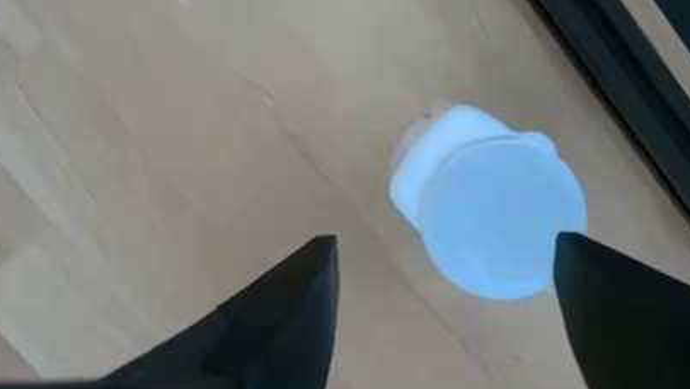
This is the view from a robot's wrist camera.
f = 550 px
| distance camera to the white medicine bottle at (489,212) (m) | 0.125 |
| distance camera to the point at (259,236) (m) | 0.219 |
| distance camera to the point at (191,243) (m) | 0.222 |
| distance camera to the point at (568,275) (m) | 0.097 |
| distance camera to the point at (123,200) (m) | 0.221 |
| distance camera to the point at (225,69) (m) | 0.207 |
